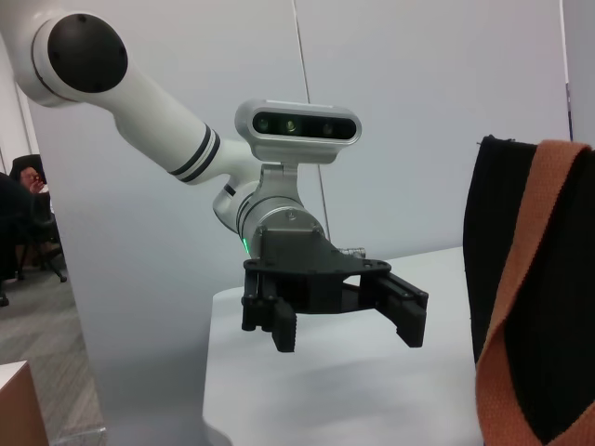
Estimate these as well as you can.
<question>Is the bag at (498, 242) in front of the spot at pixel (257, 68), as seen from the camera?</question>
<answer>Yes.</answer>
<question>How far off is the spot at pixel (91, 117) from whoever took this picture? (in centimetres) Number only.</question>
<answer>74.9</answer>
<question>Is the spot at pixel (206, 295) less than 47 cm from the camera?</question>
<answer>No.</answer>
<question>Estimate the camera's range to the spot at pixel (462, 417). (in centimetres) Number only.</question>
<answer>43.6</answer>
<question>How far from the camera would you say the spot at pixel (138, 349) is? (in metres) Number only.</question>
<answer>0.803</answer>
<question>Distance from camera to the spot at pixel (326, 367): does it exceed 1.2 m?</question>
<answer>No.</answer>
